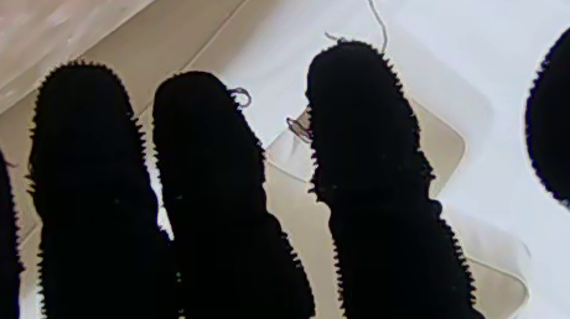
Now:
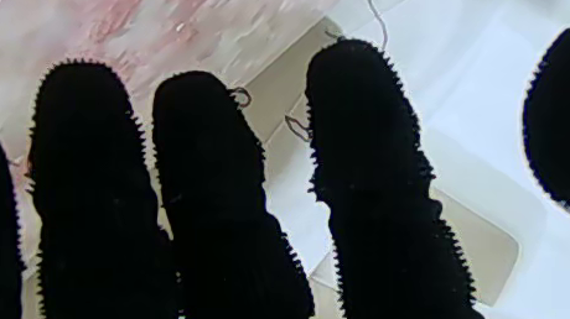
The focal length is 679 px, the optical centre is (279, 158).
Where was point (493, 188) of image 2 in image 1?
[446, 89]
